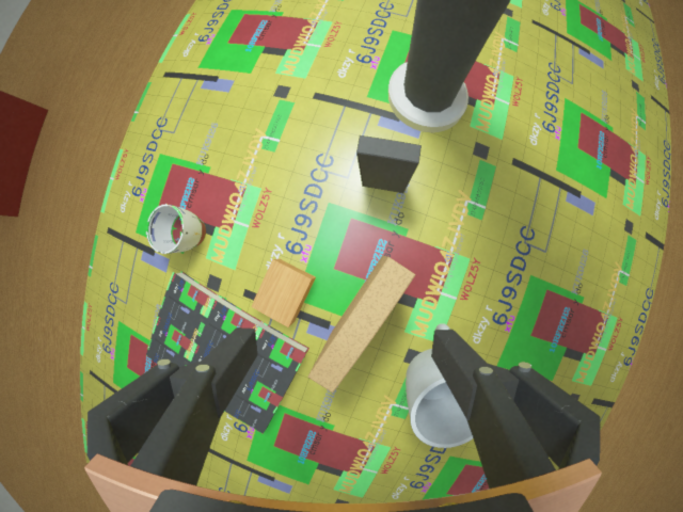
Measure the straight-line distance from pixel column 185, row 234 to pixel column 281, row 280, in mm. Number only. 110
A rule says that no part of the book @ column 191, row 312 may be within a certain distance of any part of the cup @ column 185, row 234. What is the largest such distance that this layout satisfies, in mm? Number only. 29
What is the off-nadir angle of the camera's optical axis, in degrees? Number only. 6
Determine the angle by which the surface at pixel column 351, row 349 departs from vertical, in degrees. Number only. 90
